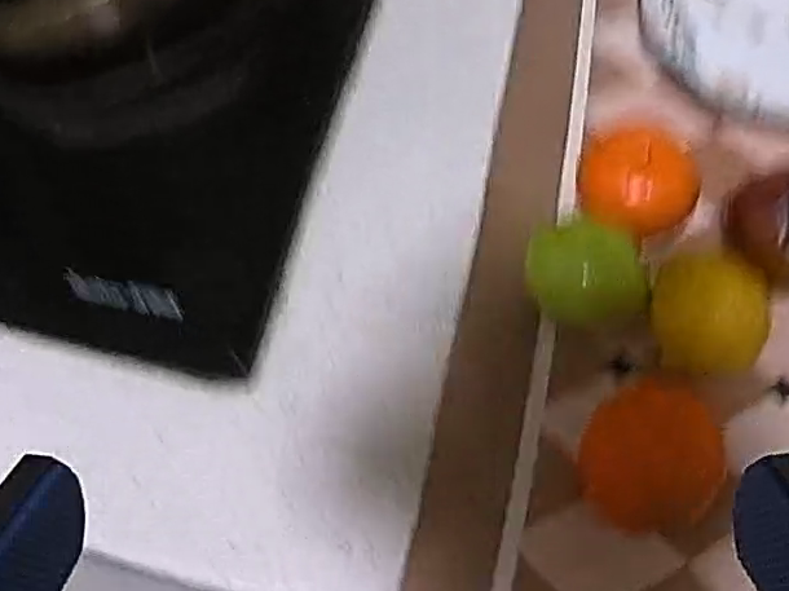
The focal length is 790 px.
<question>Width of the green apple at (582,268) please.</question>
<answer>About 0.053 m</answer>
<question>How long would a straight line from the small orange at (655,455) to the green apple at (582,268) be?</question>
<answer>About 0.088 m</answer>
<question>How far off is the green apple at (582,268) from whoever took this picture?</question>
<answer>About 0.342 m</answer>
